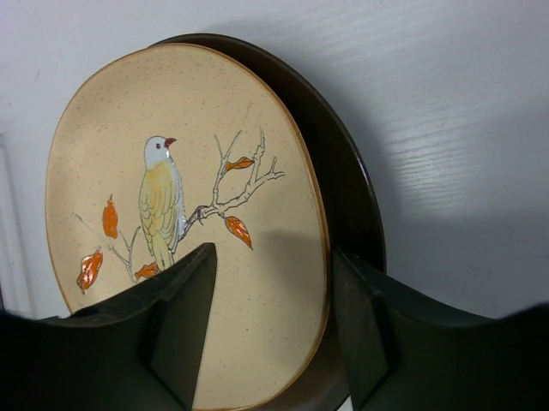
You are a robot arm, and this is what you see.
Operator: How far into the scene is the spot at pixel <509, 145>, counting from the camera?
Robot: around 0.130 m
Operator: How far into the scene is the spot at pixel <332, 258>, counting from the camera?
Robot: around 0.137 m
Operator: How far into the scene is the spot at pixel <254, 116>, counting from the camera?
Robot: around 0.146 m
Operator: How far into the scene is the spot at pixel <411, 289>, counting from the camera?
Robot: around 0.091 m
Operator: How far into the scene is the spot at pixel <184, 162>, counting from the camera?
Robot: around 0.178 m
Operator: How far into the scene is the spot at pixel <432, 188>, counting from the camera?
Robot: around 0.146 m
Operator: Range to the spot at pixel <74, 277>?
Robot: around 0.229 m
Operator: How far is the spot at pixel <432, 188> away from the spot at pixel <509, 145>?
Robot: around 0.032 m
